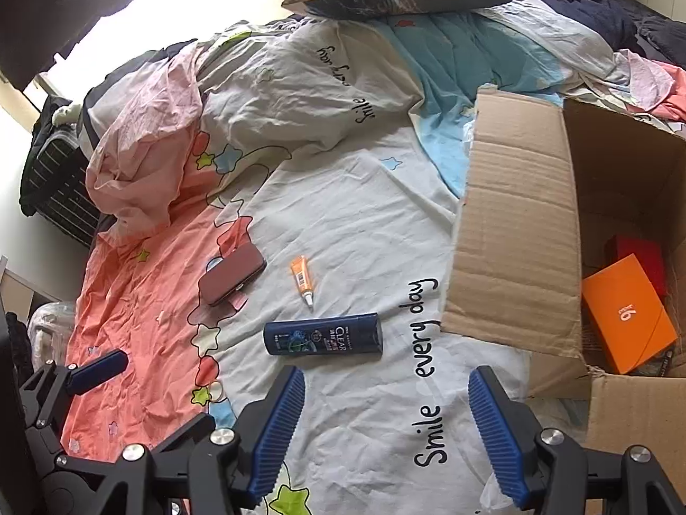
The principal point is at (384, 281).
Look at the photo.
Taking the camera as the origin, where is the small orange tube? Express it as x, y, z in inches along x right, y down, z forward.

(-4.3, -0.6, 16.1)

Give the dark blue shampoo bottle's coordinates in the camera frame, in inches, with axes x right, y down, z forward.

(-2.6, 1.9, 13.4)

